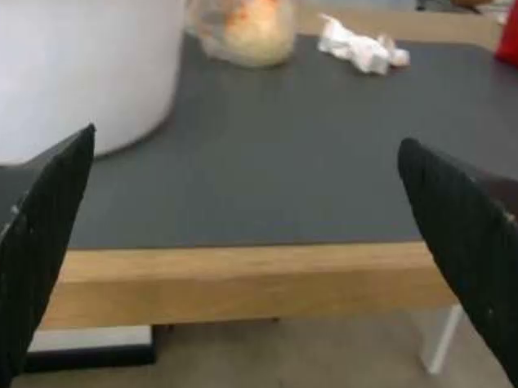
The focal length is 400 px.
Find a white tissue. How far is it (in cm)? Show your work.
Position in the image: (371, 56)
Opposite edges: (321, 36), (407, 64)
Apparent size = √((407 - 321)² + (64 - 36)²) = 90 px
True size ≈ 10.6 cm
Depth = focal length × true size / apparent size = 400 × 10.6 / 90 = 47.1 cm
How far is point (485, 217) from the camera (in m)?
0.093
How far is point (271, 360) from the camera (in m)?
1.150
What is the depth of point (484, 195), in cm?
9.3
